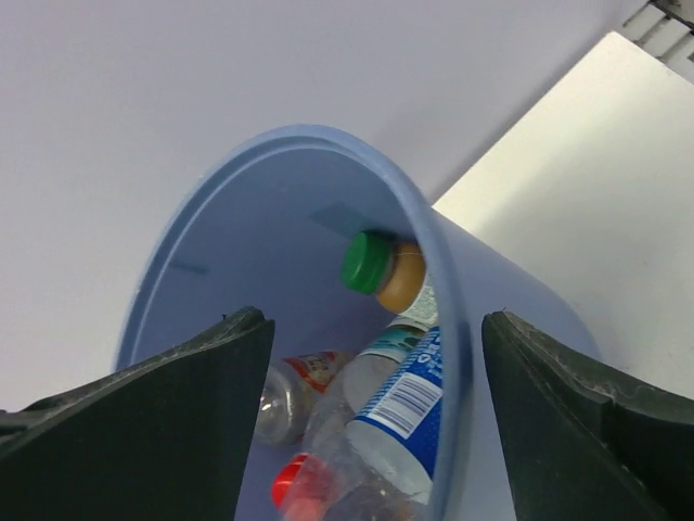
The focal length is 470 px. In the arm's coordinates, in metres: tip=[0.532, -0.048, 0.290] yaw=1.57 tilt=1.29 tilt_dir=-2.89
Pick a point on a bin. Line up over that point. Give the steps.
Bin: pixel (306, 187)
Where the gripper would land: (621, 375)
Gap right in the picture ≈ -0.095 m
Gap up in the picture ≈ 0.096 m
Picture right, in the arm's axes = (cos(yaw), sin(yaw)) = (cos(1.57), sin(1.57)) = (0.001, 1.000)
Picture up, in the arm's axes = (-sin(yaw), cos(yaw)) = (-1.000, 0.001)
Move = gap right · picture right + gap up · picture up = -0.095 · (0.001, 1.000) + 0.096 · (-1.000, 0.001) = (-0.096, -0.095) m
Goal = tip + move = (0.532, -0.048) + (-0.096, -0.095) = (0.436, -0.143) m
Distance to move = √((-0.096)² + (-0.095)²) = 0.135 m
Lined up before moving (within 0.02 m)? 0.135 ≥ 0.02, so no
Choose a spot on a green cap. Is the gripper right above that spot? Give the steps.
Green cap: pixel (367, 257)
Where the gripper would land: (621, 375)
Gap right in the picture ≈ -0.100 m
Gap up in the picture ≈ 0.070 m
Picture right, in the arm's axes = (cos(yaw), sin(yaw)) = (cos(1.57), sin(1.57)) = (0.001, 1.000)
Picture up, in the arm's axes = (-sin(yaw), cos(yaw)) = (-1.000, 0.001)
Move = gap right · picture right + gap up · picture up = -0.100 · (0.001, 1.000) + 0.070 · (-1.000, 0.001) = (-0.070, -0.100) m
Goal = tip + move = (0.532, -0.048) + (-0.070, -0.100) = (0.462, -0.148) m
Distance to move = √((-0.070)² + (-0.100)²) = 0.122 m
Lined up (within 0.02 m)? 0.122 ≥ 0.02, so no
